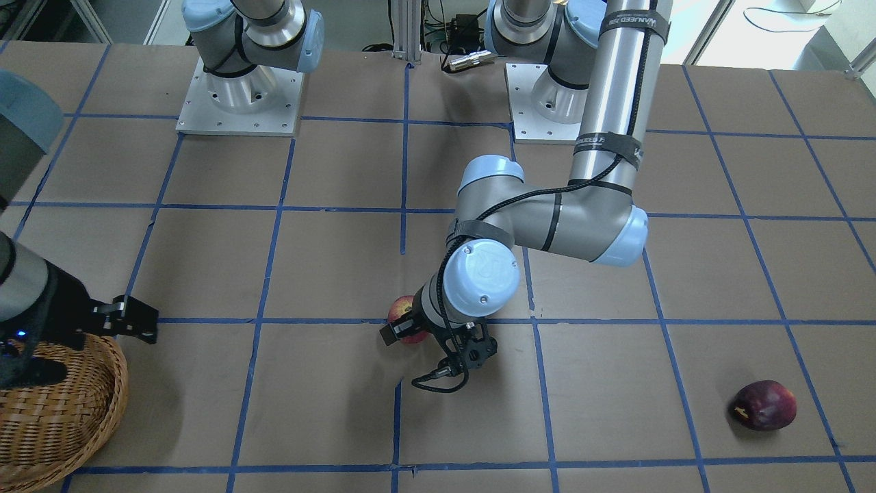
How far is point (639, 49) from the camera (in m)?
0.537
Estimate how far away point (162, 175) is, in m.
0.988
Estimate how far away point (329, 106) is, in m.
1.108
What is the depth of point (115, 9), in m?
2.562
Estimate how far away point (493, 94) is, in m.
1.152
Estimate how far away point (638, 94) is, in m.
0.539
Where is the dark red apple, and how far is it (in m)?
(762, 405), 0.743 m
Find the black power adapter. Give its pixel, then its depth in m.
(462, 34), 2.229 m
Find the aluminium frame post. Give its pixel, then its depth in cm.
(406, 14), 108.9 cm
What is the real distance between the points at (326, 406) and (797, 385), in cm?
80.9
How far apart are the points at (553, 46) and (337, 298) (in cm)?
65.0
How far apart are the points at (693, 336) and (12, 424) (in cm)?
111.9
